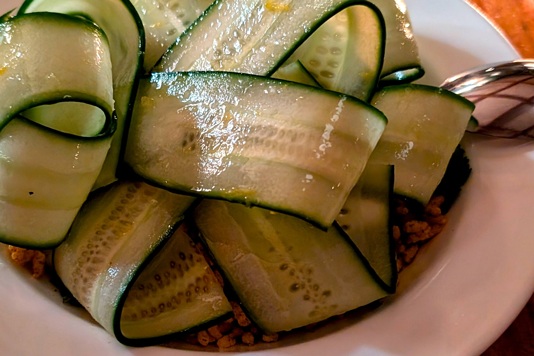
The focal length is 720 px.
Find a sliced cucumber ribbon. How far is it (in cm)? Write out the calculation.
Pixel: (253, 141)
Edges: (133, 124), (367, 156)
Span in the image = √((367 − 133)² + (156 − 124)²) = 236 px
Real span ≈ 8.2 cm
Distance from the camera = focal length × real span / span in the image = 720 × 8.2 / 236 = 25.0 cm
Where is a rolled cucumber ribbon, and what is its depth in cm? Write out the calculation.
Pixel: (44, 123)
Edges: (31, 246), (56, 14)
Span in the image = √((56 − 31)² + (246 − 14)²) = 233 px
Real span ≈ 8.2 cm
Distance from the camera = focal length × real span / span in the image = 720 × 8.2 / 233 = 25.3 cm
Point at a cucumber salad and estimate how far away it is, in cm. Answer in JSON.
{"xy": [218, 144], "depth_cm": 25.5}
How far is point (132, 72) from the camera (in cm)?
27.9
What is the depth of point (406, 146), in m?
0.279
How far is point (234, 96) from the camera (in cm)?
25.8
